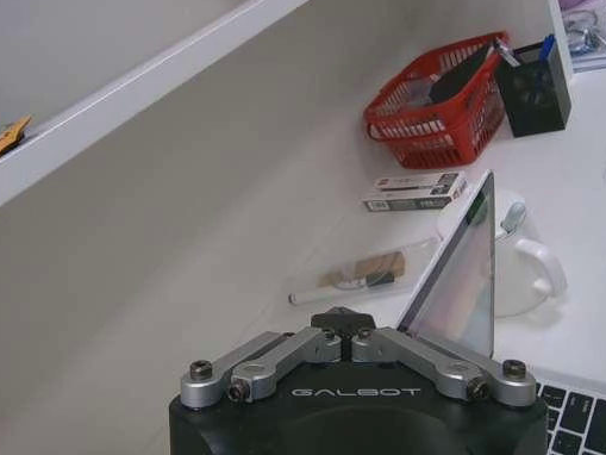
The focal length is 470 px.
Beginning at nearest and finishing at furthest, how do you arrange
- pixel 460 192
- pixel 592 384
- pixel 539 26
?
pixel 592 384, pixel 460 192, pixel 539 26

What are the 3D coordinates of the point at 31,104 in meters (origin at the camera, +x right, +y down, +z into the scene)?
(-0.259, -0.118, 0.448)

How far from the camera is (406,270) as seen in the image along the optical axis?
548 millimetres

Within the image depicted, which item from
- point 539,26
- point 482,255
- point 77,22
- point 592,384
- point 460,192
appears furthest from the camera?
point 539,26

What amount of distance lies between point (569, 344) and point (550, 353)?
0.056 ft

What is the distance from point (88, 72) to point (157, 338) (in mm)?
300

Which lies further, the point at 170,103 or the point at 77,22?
the point at 170,103

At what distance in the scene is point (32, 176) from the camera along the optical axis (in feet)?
0.79

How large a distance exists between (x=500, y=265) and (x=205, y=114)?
0.38 metres

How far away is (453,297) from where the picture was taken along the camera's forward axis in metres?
0.27

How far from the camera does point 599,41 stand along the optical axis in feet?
2.41

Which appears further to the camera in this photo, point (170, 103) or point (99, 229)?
point (170, 103)

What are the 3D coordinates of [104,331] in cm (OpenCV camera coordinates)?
(-21.2, 11.1, 50.7)

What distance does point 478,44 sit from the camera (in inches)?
30.64

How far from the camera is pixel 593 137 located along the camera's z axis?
0.60 meters

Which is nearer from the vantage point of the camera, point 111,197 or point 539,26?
point 111,197

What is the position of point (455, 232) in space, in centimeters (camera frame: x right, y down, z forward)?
(8.2, 0.3, 24.9)

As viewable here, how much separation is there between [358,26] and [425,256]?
0.42 meters

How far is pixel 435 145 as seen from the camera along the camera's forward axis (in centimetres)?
68.7

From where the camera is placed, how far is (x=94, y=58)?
0.48 m

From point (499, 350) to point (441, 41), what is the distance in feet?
1.99

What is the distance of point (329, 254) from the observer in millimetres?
683

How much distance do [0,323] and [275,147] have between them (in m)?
0.38
